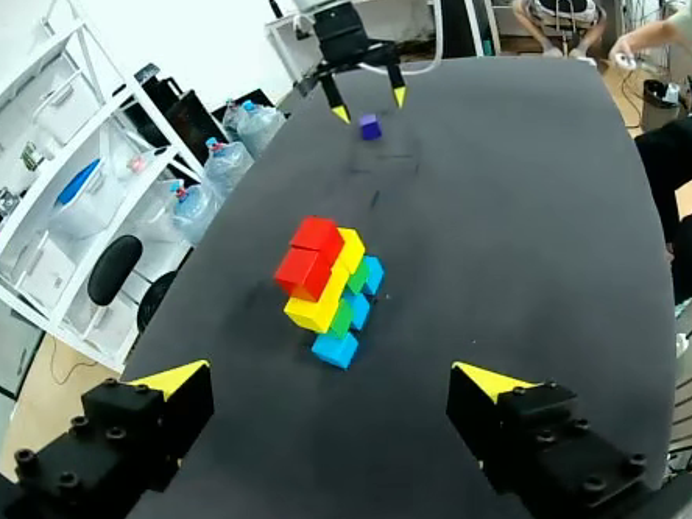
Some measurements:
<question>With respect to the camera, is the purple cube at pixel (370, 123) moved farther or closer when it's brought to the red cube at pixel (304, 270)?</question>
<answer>closer</answer>
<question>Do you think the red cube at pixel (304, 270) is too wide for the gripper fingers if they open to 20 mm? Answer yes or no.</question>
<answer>yes</answer>
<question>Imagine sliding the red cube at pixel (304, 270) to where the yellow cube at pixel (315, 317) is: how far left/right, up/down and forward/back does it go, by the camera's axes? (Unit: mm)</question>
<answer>8 right, then 38 down, then 8 forward</answer>
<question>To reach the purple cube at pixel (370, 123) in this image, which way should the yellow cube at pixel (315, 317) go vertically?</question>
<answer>up</answer>
